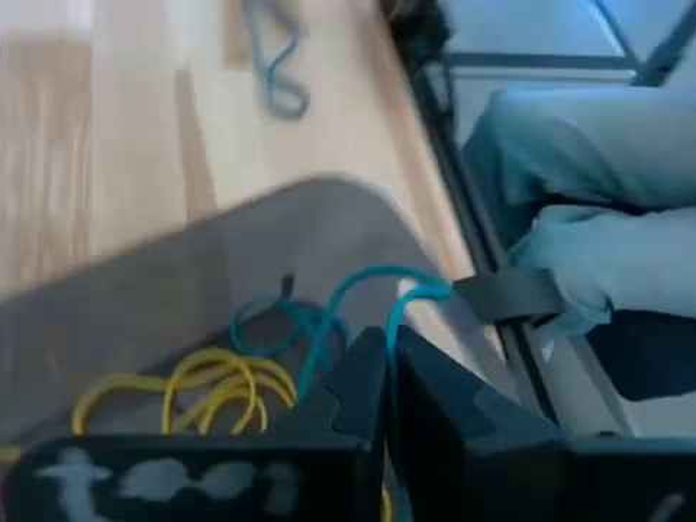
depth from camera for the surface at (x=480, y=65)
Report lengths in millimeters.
Around 1590 millimeters

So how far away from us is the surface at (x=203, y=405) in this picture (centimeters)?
Around 20 centimeters

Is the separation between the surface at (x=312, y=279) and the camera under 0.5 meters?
Yes

